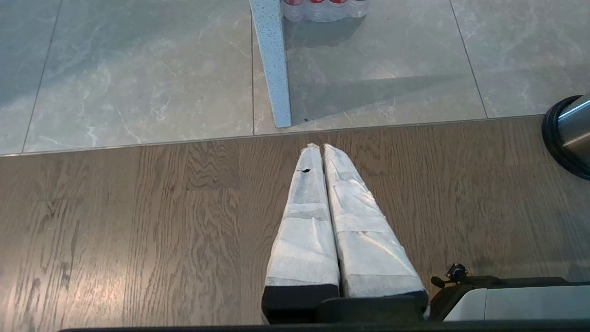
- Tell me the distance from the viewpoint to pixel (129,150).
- 779mm
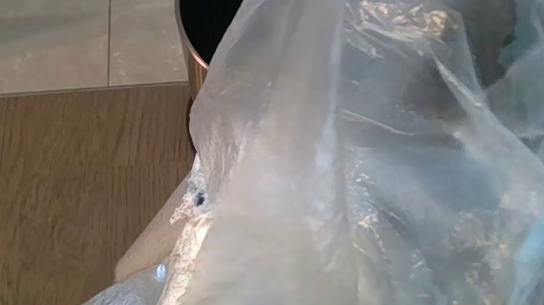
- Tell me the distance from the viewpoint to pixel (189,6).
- 480mm
